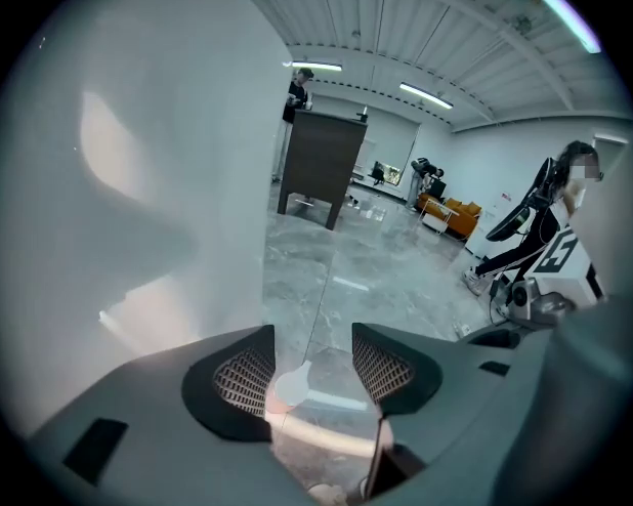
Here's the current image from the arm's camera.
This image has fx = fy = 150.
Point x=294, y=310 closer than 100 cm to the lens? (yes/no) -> yes
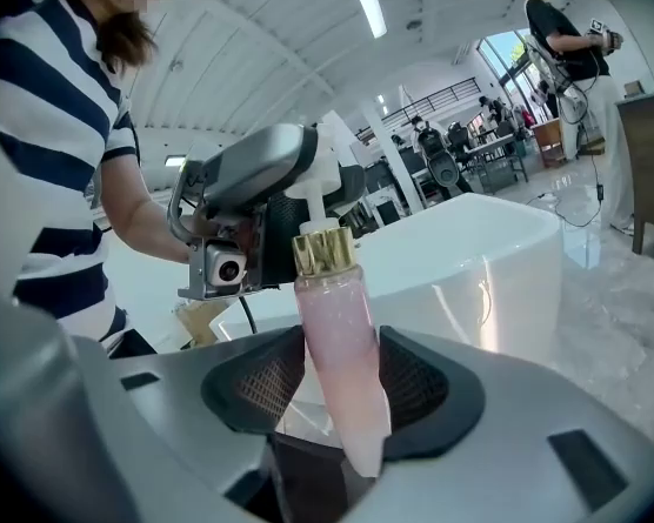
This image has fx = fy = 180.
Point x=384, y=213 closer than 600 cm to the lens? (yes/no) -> yes
